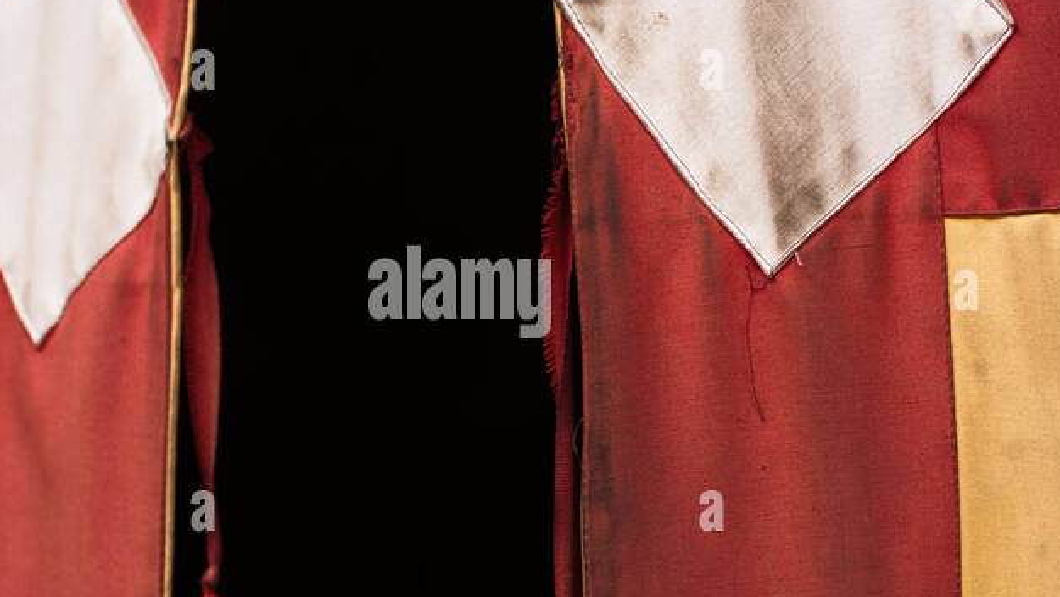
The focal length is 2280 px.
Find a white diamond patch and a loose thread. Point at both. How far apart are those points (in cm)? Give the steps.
White diamond patch: at (779, 14), depth ≈ 75.8 cm
Loose thread: at (748, 340), depth ≈ 75.2 cm
Gap in the image plane ≈ 10.9 cm
Depth gap = 75.8 - 75.2 = 0.6 cm
Total distance = sqrt(gap in the image plane^2 + depth gap^2) = sqrt(10.9^2 + 0.6^2) = 10.9 cm
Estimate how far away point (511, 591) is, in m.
0.96
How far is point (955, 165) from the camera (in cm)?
74.9
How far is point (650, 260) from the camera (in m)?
0.76
